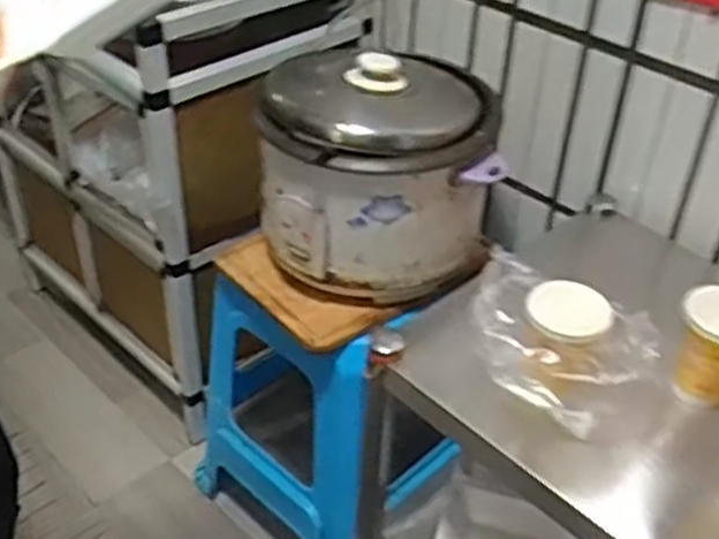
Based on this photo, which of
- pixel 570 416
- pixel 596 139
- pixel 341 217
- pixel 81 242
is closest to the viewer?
pixel 570 416

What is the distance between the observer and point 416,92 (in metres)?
1.05

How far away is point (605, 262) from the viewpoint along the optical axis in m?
1.20

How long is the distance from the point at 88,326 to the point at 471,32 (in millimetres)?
960

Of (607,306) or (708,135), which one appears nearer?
(607,306)

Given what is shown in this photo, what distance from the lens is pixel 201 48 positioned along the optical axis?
1.16 metres

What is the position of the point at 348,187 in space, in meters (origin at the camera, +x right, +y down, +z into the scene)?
(-0.012, -0.092, 0.979)

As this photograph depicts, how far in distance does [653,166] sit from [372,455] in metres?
0.49

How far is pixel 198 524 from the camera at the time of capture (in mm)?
1392

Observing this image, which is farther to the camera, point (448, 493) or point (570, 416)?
point (448, 493)

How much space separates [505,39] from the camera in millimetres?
1168

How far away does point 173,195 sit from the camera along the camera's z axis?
1.21 m

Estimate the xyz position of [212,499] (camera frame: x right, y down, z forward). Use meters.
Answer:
(-0.238, 0.373, 1.421)

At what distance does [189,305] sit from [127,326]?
0.26 meters

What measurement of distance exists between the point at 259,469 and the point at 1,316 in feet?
2.45

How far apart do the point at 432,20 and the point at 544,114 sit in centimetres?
21.7

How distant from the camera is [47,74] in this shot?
4.519 feet

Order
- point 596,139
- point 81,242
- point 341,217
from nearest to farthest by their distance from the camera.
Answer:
point 341,217, point 596,139, point 81,242

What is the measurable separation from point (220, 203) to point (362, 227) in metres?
0.36

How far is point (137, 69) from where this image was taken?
3.718 ft

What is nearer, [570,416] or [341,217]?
[570,416]

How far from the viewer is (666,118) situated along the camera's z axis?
3.426 feet

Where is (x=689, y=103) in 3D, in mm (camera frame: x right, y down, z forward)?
(383, -193, 1015)
